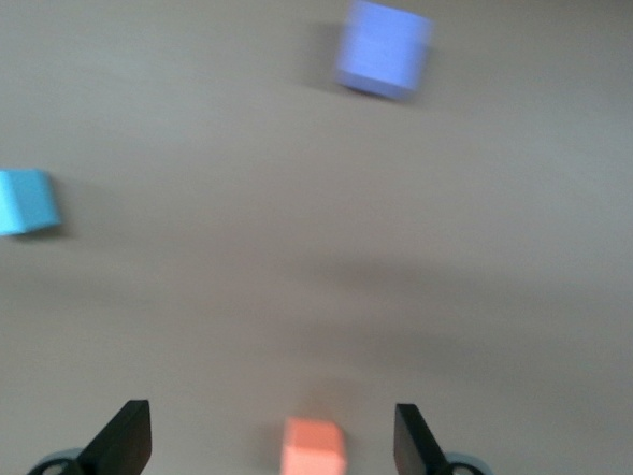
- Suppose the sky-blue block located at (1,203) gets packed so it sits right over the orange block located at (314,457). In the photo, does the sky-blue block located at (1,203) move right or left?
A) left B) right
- B
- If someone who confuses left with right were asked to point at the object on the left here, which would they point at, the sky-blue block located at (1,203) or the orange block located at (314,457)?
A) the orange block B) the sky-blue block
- A
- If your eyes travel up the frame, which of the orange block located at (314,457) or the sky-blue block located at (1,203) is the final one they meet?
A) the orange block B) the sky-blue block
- B
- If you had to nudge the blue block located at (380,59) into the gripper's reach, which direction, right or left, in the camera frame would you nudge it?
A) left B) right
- A
